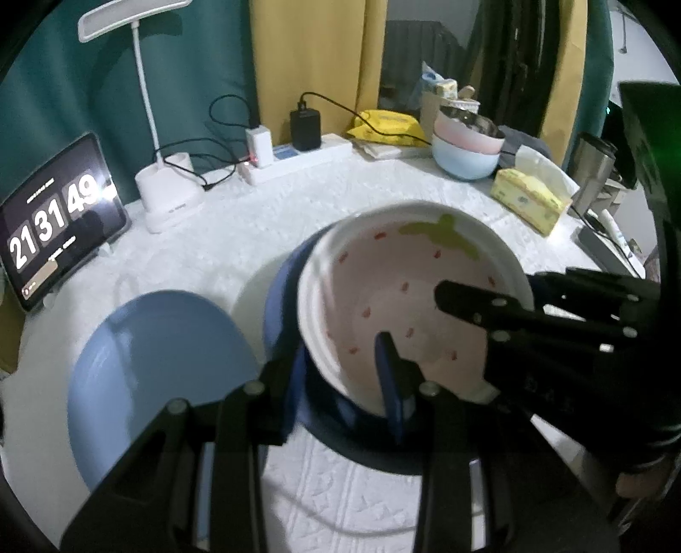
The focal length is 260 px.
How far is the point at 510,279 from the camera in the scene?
4.76 inches

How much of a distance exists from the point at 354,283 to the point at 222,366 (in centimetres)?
11.5

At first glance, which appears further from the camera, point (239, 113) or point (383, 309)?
point (239, 113)

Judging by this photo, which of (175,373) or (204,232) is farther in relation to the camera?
(204,232)

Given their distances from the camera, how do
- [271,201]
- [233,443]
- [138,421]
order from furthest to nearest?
1. [271,201]
2. [138,421]
3. [233,443]

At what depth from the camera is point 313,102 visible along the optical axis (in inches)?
14.98

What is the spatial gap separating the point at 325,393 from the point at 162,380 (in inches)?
6.05

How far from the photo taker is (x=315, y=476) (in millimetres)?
136

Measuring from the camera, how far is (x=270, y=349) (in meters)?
0.116

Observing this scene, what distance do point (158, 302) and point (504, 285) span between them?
0.252 metres

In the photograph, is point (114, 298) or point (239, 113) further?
point (239, 113)

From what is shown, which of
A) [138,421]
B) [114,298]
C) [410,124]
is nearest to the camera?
[138,421]

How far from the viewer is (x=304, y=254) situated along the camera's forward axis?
157 millimetres

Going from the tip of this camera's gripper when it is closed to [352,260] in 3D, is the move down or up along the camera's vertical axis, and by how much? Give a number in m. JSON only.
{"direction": "up", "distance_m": 0.043}

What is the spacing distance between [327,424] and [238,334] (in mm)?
93

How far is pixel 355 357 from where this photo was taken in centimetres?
13.5

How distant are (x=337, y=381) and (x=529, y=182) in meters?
0.385

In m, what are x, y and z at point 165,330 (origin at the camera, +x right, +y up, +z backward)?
(-0.146, -0.047, -0.182)

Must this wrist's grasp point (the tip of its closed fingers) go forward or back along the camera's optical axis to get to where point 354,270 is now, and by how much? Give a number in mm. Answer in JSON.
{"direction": "forward", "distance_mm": 21}

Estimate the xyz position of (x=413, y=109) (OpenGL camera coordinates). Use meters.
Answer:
(0.167, 0.369, -0.482)

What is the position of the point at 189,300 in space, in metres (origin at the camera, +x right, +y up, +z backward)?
(-0.117, -0.021, -0.181)

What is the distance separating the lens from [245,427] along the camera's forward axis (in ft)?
0.200

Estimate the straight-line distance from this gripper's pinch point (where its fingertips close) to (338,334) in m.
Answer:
0.007

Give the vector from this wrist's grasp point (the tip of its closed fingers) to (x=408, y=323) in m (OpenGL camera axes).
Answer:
(0.044, 0.004, -0.026)

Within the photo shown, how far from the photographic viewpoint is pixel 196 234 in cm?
29.4

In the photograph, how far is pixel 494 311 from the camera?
0.305 ft

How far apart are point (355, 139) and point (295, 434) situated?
0.467 meters
